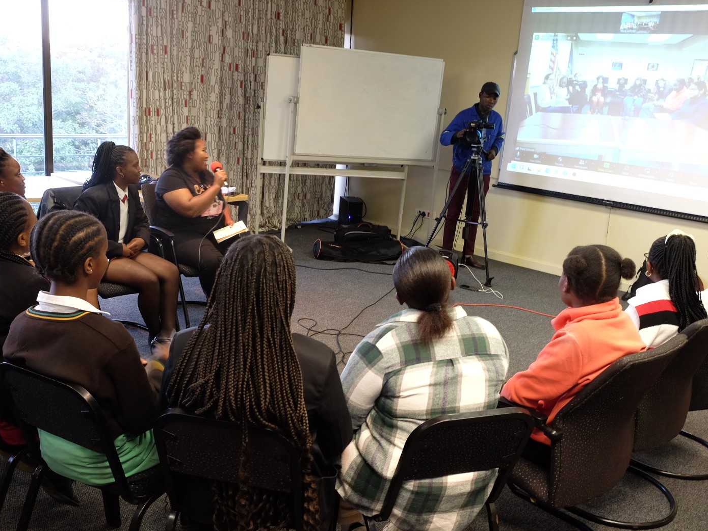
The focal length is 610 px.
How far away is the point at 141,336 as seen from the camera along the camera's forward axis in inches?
124

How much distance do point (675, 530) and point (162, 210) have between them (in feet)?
8.69

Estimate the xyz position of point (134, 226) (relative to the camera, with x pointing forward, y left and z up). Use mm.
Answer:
(3025, 1107, 199)

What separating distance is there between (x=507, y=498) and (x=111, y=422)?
55.5 inches

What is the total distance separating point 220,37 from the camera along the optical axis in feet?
16.0

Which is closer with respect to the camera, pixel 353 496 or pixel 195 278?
pixel 353 496

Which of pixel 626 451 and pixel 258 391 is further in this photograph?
pixel 626 451

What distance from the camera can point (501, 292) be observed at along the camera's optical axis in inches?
175

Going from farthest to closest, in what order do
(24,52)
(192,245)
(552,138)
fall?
(552,138) → (24,52) → (192,245)

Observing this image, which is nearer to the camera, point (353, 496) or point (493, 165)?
point (353, 496)

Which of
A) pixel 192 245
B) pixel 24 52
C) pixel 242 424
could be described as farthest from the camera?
pixel 24 52

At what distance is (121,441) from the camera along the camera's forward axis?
1.43 meters

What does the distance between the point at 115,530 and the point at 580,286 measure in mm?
1544

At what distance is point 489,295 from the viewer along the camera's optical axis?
4357mm

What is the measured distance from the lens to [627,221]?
184 inches

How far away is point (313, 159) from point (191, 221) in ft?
6.17

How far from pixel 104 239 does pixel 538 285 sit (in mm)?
3766

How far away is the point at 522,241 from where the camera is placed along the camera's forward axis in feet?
17.1

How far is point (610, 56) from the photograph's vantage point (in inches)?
179

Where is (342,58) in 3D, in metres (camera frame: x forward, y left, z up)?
(4.79, 0.09, 1.62)

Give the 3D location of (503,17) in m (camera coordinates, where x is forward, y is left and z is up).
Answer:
(5.01, -1.21, 2.01)

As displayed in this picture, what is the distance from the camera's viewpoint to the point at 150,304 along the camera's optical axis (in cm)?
286

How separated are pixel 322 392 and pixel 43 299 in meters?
0.68
